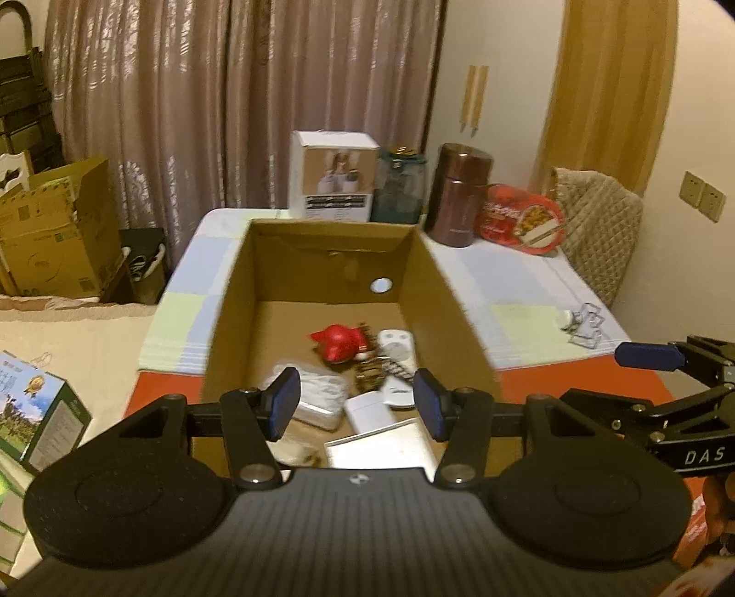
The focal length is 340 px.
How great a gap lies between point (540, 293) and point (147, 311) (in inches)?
37.12

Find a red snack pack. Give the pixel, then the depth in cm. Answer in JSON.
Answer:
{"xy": [524, 221], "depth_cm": 67.8}

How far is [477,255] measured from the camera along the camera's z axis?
26.07 inches

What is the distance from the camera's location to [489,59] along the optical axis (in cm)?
84.9

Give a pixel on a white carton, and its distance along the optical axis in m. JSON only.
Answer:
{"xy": [333, 179], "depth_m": 0.569}

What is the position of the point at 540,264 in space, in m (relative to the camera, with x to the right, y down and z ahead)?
(0.394, -0.058, 0.670)

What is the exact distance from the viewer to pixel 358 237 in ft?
1.417

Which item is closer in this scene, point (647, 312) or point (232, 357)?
point (232, 357)

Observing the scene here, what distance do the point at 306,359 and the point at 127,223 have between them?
1612mm

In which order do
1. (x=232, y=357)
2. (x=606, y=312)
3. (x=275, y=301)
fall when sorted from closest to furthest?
(x=232, y=357) → (x=275, y=301) → (x=606, y=312)

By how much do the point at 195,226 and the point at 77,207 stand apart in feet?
2.747

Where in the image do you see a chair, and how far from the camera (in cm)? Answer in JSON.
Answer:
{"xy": [597, 230], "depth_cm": 78.6}

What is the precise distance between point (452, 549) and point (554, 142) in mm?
898

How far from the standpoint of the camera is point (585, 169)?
0.737m

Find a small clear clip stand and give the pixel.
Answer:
(581, 324)

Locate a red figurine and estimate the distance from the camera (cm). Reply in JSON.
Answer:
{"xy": [339, 342], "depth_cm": 38.1}

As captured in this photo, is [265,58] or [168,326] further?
[265,58]

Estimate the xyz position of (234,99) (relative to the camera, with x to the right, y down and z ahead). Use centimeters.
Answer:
(-50.2, -77.7, 116.6)

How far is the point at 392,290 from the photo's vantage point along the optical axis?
496 mm

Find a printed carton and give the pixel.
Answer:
(32, 413)

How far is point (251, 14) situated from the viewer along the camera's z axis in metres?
0.974

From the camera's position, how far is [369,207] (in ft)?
2.062

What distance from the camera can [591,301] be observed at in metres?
0.578
